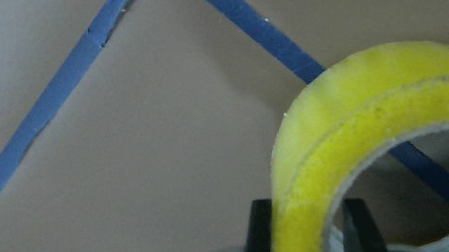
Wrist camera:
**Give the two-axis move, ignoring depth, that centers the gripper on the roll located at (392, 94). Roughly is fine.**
right by 0.02 m, up by 0.05 m

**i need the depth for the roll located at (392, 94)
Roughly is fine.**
0.13 m

